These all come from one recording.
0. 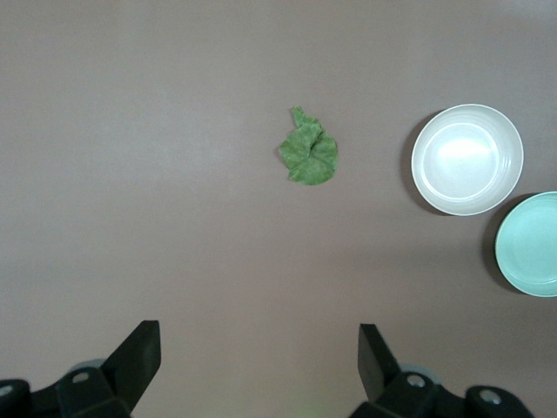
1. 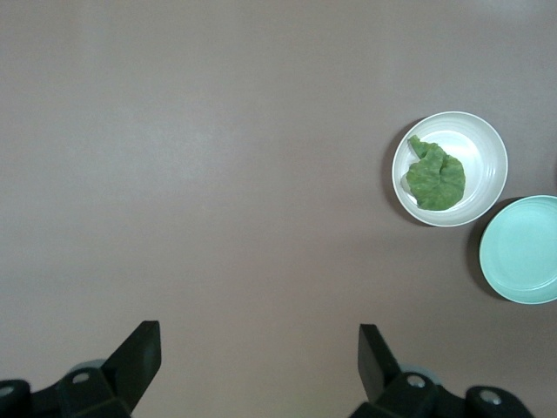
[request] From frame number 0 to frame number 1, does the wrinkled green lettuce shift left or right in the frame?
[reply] Right.
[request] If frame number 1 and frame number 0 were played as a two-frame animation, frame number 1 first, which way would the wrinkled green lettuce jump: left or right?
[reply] Left.
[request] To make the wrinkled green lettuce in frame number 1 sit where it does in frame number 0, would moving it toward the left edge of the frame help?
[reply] Yes.
